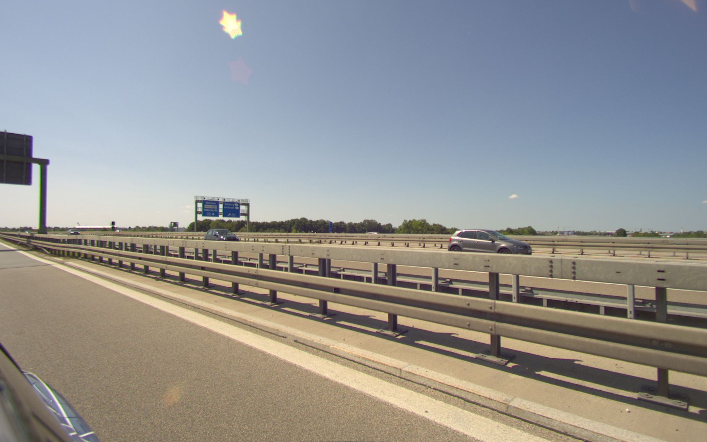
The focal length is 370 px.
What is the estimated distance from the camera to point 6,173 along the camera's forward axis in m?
29.8

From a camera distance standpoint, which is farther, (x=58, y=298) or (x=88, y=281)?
(x=88, y=281)

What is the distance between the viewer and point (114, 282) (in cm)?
1007

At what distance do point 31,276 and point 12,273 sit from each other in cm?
194

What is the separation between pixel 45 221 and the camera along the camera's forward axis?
30857 mm

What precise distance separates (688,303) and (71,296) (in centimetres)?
1082

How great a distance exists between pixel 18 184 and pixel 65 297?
30.9m

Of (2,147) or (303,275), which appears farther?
(2,147)

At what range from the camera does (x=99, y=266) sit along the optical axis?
14.3 meters

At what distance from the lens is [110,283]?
9.84 meters

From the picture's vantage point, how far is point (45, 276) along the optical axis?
11.9 metres

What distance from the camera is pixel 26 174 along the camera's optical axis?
3071 cm

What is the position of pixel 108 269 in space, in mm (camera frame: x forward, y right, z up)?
(12886, -8392, -1702)

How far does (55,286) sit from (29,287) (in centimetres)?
53

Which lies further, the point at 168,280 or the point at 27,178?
the point at 27,178

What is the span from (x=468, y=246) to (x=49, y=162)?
1354 inches

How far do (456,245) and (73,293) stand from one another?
15.6 m

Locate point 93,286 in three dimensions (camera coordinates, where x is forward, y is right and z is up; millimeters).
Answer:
(9549, -6615, -1669)

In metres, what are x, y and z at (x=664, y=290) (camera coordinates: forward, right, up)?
(2.86, 2.46, -0.54)

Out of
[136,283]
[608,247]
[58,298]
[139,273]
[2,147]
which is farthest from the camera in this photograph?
[2,147]

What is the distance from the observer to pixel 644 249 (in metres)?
16.7

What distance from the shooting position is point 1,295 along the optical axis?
332 inches

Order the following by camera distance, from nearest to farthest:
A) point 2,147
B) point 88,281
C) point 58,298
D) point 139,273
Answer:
point 58,298 → point 88,281 → point 139,273 → point 2,147
